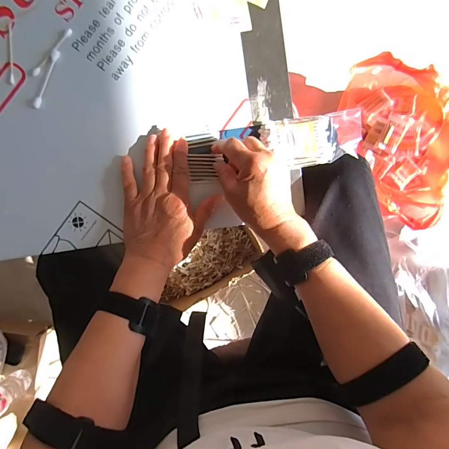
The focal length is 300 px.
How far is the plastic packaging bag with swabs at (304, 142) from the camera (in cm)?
38.6
